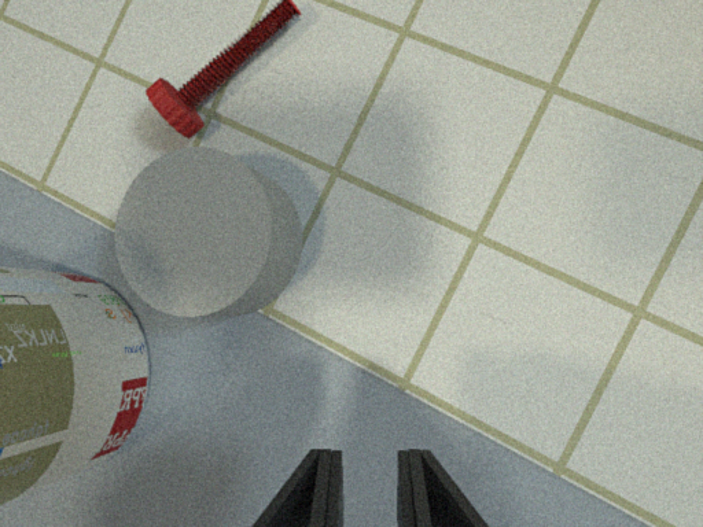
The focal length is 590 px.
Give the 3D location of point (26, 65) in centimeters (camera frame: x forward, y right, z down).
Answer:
(20.9, -11.6, -7.1)

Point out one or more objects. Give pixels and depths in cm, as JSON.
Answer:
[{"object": "cylinder", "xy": [206, 235], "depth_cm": 15.9}, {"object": "bolt", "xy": [214, 73], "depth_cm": 17.9}]

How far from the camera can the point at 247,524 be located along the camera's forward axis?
0.589 feet

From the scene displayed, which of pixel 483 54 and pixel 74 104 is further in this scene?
pixel 74 104

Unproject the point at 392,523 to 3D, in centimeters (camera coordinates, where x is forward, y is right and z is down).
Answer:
(17.0, 1.2, 7.5)

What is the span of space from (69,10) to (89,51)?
0.72 inches

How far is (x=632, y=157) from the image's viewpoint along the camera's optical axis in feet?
0.529

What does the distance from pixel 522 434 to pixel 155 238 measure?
115mm

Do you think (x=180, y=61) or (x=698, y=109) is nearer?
(x=698, y=109)

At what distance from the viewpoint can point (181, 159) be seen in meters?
0.162

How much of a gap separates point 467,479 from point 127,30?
0.182 meters

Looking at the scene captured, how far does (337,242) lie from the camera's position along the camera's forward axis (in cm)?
17.8

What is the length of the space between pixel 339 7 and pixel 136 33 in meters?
0.071

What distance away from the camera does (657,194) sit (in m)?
0.159

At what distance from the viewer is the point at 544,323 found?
163 mm

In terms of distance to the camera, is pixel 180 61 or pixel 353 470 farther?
pixel 180 61

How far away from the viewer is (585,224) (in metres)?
0.163

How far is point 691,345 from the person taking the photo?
0.506 feet
